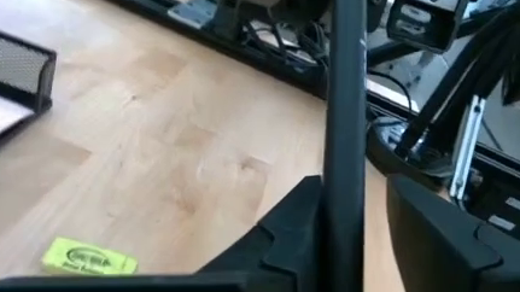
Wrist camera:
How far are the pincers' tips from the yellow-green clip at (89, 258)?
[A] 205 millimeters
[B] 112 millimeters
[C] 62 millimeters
[A] 205 millimeters
